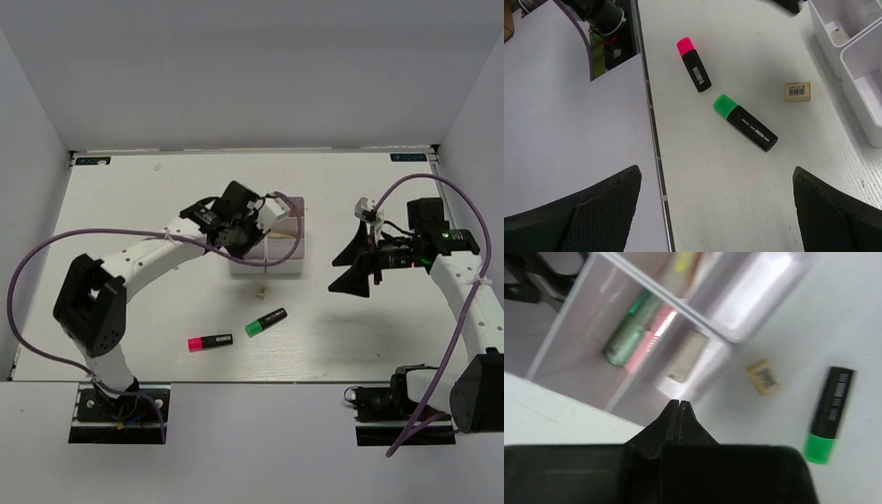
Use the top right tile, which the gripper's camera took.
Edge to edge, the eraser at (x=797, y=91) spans 0.031 metres.
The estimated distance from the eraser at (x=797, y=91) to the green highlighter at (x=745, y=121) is 0.077 metres.
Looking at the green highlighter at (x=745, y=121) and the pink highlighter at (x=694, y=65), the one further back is the pink highlighter.
